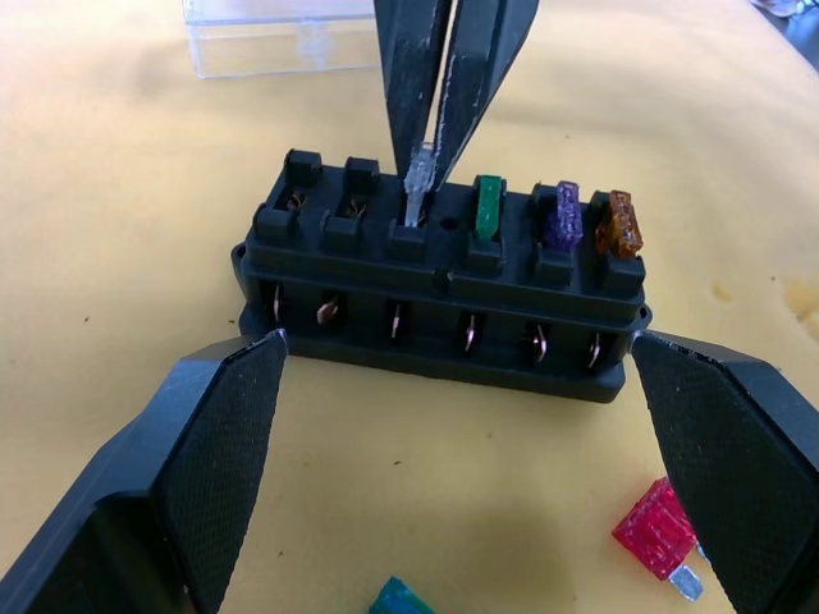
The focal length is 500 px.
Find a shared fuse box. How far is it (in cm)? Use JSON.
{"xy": [507, 288], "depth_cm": 11.3}
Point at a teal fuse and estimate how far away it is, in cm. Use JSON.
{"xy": [490, 186], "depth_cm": 11.9}
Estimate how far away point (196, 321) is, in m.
0.136
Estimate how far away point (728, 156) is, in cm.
20.2
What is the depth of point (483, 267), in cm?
11.2
